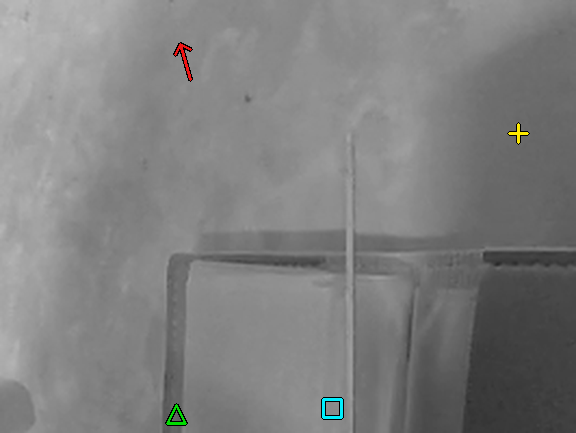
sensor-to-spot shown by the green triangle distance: 7.8 in
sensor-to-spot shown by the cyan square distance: 5.8 in
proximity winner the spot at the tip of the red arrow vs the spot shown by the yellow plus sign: the spot shown by the yellow plus sign
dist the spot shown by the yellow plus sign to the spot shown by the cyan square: 2.2 in
